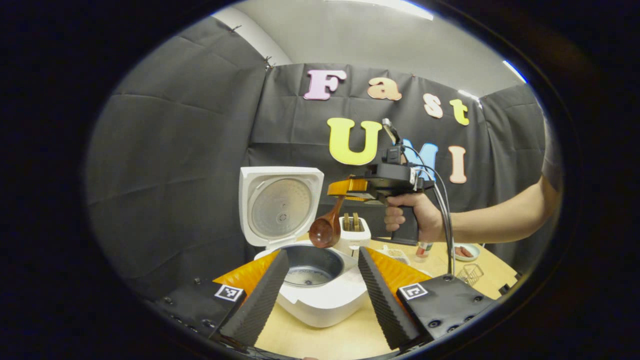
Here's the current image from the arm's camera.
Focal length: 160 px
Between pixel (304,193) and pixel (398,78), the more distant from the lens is pixel (398,78).
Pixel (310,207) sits 49.9 cm from the camera.
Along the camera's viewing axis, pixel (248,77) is 81.7 cm out.
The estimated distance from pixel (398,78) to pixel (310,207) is 129.3 cm.
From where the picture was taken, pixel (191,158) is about 57.1 cm away.
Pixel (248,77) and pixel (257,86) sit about 12.1 cm from each other.
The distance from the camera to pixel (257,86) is 92.6 cm.
